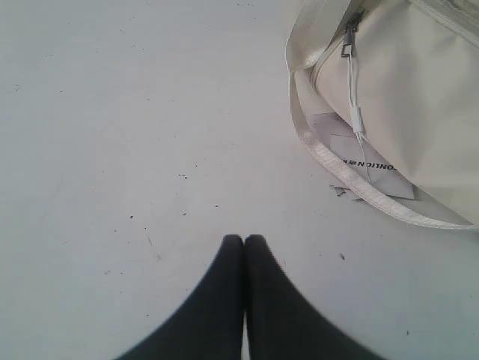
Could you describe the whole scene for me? A pale, mostly bare surface with small dark specks fills most of the view. In the upper right lies a cream fabric item with a zipper pull and a strap, along with a grey tag bearing dark lettering. Black gripper fingers reach in from the bottom edge.
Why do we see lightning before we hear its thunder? Light travels through air much faster than sound does.
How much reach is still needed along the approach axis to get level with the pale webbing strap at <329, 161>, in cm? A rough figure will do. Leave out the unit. 19
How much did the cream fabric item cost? I can't tell what it cost from the photo.
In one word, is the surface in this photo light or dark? Light
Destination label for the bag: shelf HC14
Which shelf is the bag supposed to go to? The bag should go to shelf HC14.
